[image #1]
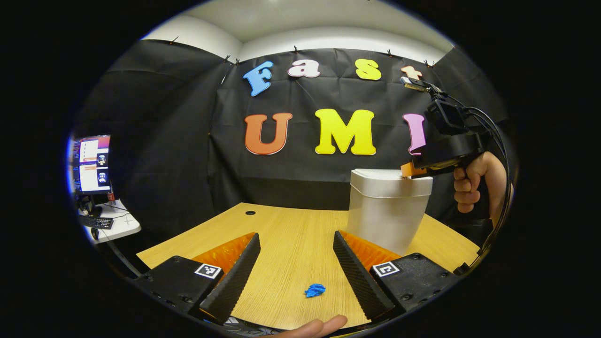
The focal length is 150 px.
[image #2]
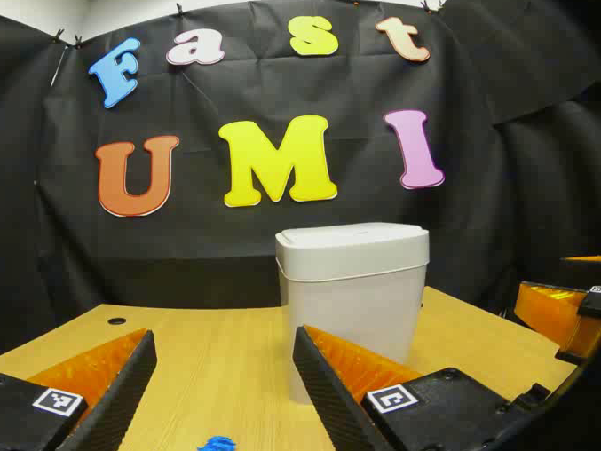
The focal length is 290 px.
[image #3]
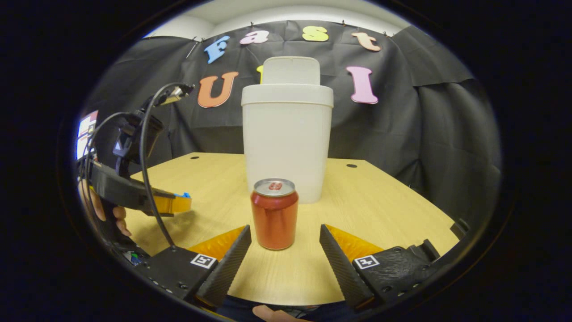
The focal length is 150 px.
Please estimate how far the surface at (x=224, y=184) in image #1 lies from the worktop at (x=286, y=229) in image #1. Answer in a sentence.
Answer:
The 3D distance between the surface at (x=224, y=184) in image #1 and the worktop at (x=286, y=229) in image #1 comes to 51 cm.
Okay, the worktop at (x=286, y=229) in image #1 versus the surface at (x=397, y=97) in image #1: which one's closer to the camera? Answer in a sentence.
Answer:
Depth-wise, of the worktop at (x=286, y=229) in image #1 and the surface at (x=397, y=97) in image #1, the nearer is the worktop at (x=286, y=229) in image #1.
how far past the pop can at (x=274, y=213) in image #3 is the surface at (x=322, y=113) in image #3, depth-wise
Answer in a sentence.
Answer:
With the pop can at (x=274, y=213) in image #3 set to zero depth, the surface at (x=322, y=113) in image #3 sits at 10 cm.
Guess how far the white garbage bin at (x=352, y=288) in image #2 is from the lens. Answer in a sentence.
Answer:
Relative to the camera, the white garbage bin at (x=352, y=288) in image #2 sits at a depth of 30 cm.
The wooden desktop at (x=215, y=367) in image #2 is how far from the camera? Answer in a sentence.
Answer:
The distance between the lens and the wooden desktop at (x=215, y=367) in image #2 is 43 cm.
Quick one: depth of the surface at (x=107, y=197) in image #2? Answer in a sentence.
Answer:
The surface at (x=107, y=197) in image #2 appears at a camera distance of 70 cm.
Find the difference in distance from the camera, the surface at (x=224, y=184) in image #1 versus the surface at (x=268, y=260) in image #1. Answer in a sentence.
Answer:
Behind the surface at (x=268, y=260) in image #1, at a greater camera distance, sits the surface at (x=224, y=184) in image #1, by 47 cm.
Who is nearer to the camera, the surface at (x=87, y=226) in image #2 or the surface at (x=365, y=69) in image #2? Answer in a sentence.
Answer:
Between the surface at (x=365, y=69) in image #2 and the surface at (x=87, y=226) in image #2, the nearer to the camera turns out to be the surface at (x=87, y=226) in image #2.
